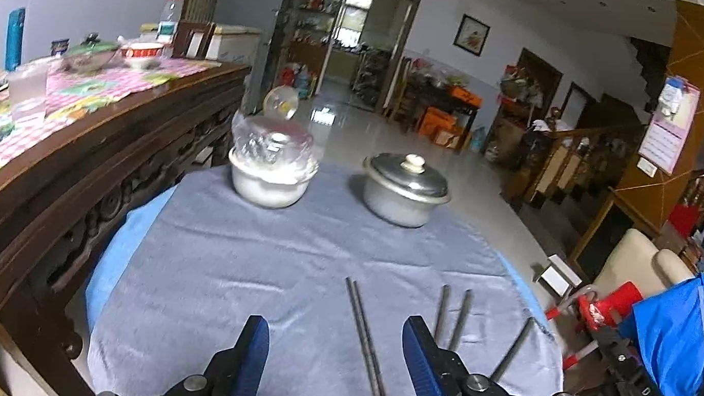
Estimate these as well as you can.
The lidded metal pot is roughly 8.1 inches across.
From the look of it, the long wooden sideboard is 10.8 inches from the camera.
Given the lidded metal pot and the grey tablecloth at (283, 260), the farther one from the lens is the lidded metal pot.
